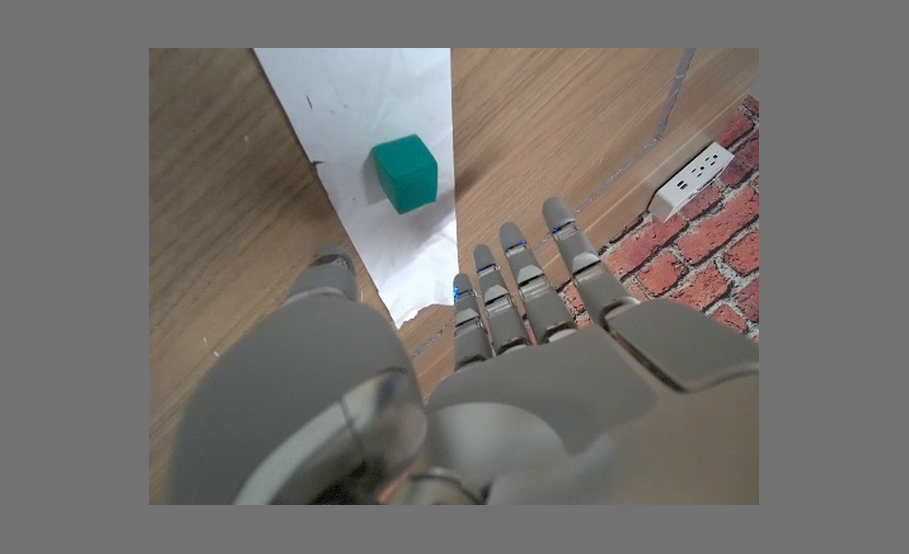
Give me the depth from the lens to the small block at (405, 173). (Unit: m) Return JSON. {"value_m": 0.144}
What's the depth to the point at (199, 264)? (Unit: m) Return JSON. {"value_m": 0.152}
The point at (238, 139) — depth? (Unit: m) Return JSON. {"value_m": 0.123}
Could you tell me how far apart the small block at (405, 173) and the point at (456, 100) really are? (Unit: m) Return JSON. {"value_m": 0.051}
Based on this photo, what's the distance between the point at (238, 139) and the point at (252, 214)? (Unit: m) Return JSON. {"value_m": 0.035}
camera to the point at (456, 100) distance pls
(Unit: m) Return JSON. {"value_m": 0.159}
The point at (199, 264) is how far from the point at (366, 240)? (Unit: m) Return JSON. {"value_m": 0.081}
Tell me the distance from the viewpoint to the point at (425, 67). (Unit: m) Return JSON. {"value_m": 0.135}
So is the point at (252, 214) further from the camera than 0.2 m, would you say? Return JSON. {"value": false}
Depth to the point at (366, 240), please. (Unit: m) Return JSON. {"value_m": 0.197}
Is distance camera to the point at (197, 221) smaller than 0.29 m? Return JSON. {"value": true}
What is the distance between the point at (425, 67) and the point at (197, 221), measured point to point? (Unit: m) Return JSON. {"value_m": 0.119}
